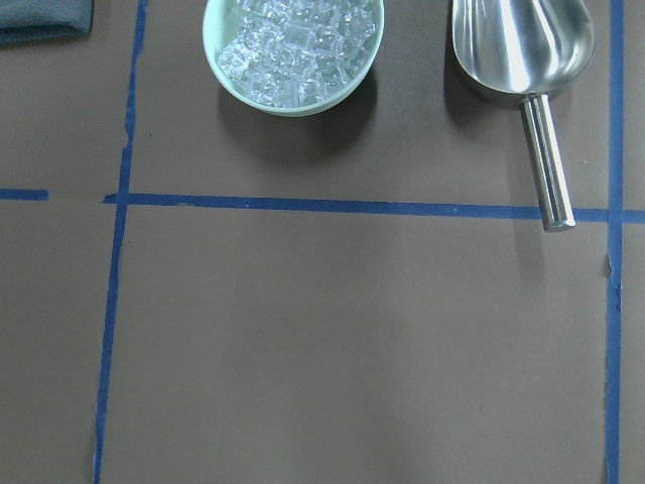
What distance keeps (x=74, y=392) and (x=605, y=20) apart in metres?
0.54

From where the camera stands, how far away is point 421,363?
1.192 feet

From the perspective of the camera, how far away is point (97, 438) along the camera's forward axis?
1.288 ft

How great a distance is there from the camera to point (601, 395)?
344 mm

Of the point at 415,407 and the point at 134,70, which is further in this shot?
the point at 134,70

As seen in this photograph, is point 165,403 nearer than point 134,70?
Yes

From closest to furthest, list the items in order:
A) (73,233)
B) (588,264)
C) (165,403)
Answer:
(588,264) → (165,403) → (73,233)

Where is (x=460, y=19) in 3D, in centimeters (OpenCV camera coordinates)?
(10.4, -16.9, 35.5)

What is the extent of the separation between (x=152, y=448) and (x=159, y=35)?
14.08 inches

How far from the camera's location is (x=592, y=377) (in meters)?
0.35

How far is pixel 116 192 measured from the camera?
41.0 centimetres

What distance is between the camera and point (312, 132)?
1.285ft

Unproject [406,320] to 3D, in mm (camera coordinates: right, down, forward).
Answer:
(65, 63, 368)

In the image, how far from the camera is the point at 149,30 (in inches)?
16.56

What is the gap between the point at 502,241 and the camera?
1.193 feet

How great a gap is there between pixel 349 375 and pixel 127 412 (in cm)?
19.0

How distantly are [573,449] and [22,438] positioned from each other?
0.45m

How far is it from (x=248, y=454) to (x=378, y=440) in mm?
105

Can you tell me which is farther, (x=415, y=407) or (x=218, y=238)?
(x=218, y=238)

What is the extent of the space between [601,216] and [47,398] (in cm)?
47.9

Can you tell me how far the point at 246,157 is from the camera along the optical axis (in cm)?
39.7

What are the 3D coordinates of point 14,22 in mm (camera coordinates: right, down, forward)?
(-278, -196, 416)

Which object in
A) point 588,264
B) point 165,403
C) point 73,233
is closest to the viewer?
point 588,264
